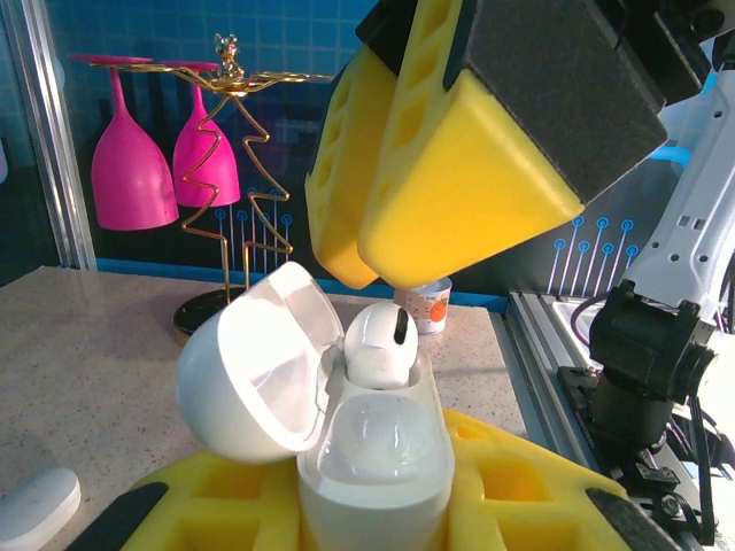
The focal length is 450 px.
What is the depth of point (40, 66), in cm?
62.5
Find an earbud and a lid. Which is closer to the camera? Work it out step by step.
Earbud: at (381, 339), depth ≈ 8.6 cm
Lid: at (254, 372), depth ≈ 5.6 cm
Compare the depths: 5.6 < 8.6
Closer to the camera: lid
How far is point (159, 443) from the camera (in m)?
0.390
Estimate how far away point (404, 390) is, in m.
0.078
